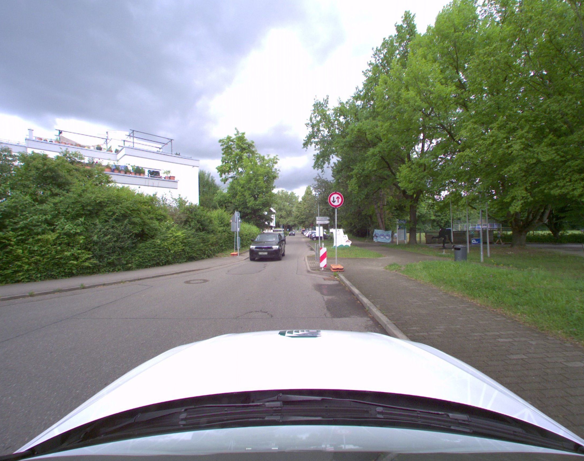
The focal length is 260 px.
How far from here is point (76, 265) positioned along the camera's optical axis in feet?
29.4

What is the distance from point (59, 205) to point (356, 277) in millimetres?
10217

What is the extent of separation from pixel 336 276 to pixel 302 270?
1.89 m

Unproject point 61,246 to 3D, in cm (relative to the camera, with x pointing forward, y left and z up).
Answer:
(857, 755, -52)

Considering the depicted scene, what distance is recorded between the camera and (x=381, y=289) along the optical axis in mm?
6308

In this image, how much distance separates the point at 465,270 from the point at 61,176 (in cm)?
1362

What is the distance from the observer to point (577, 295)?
13.3 feet

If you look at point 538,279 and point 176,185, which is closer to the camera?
point 538,279

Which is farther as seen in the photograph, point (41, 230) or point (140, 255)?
point (140, 255)

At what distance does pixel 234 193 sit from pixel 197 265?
22637 mm

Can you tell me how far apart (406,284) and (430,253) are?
14.0 meters

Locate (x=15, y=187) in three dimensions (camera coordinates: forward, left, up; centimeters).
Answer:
(857, 899, 137)

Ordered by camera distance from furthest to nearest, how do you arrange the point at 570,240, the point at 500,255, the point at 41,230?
the point at 570,240 > the point at 500,255 > the point at 41,230

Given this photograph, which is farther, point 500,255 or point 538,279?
point 500,255

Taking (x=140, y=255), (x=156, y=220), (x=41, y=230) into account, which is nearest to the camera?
(x=41, y=230)

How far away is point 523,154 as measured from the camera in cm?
1047

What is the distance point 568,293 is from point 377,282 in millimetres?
3606

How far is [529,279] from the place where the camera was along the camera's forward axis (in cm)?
515

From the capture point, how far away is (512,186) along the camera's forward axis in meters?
12.3

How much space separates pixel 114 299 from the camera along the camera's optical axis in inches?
248

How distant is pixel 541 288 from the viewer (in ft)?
15.1

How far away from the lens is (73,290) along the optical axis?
23.7 ft

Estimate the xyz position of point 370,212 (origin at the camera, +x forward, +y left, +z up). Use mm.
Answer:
(39520, -11978, 2778)
